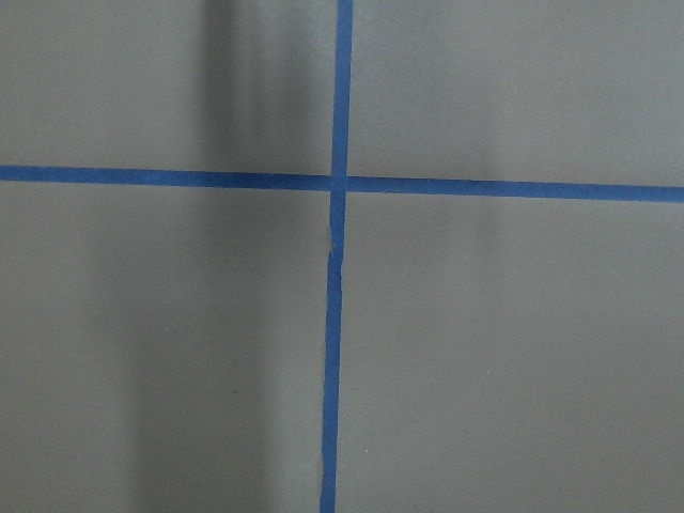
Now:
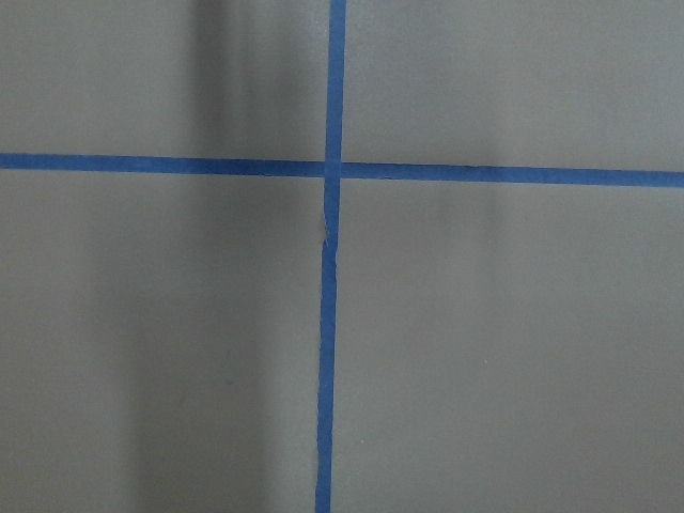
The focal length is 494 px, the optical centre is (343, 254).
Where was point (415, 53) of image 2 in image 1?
[419, 70]
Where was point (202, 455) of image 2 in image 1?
[208, 464]
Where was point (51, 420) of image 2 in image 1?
[60, 429]
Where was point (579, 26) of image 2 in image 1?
[580, 44]
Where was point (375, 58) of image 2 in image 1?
[380, 74]
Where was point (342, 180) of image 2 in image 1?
[348, 193]
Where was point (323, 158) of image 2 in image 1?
[329, 172]
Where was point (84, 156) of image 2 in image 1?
[95, 169]
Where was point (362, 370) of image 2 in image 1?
[367, 380]
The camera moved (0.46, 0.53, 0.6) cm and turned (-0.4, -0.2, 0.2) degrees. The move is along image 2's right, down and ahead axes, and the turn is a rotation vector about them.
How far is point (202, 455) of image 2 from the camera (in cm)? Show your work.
In image 1: (208, 464)
Lens distortion: small
Without the rotation = (208, 464) rotated by (0.4, 0.2, -0.2) degrees = (211, 460)
Disparity in x = 211 - 202 = 9 px, too small to triangulate
Depth by eye: about 31.9 cm
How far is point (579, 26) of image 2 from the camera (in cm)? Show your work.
In image 1: (580, 44)
Lens distortion: small
Without the rotation = (580, 44) rotated by (0.4, 0.2, -0.2) degrees = (582, 39)
Disparity in y = 39 - 26 = 13 px
Pixels from centre = 39 - 254 = -215 px
Depth = (focal length * move down - pixels from centre * move ahead) / disparity = (494 * 0.53 - (-215) * 0.6) / 13 = (261.82 - (-129)) / 13 = 390.82 / 13 = 30.1 cm
